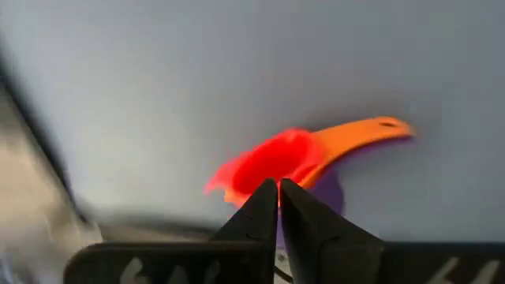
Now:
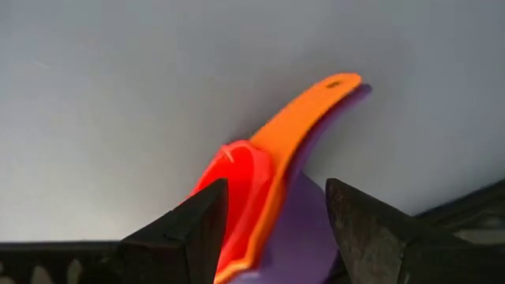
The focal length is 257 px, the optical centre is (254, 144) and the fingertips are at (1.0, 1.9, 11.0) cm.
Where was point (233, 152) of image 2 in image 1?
[296, 136]
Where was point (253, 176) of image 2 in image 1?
[305, 158]
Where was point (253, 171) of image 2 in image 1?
[306, 155]
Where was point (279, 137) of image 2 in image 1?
[334, 142]
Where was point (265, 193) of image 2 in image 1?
[308, 172]
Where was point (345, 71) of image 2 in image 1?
[400, 118]
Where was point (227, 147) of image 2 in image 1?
[294, 131]
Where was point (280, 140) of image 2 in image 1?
[333, 144]
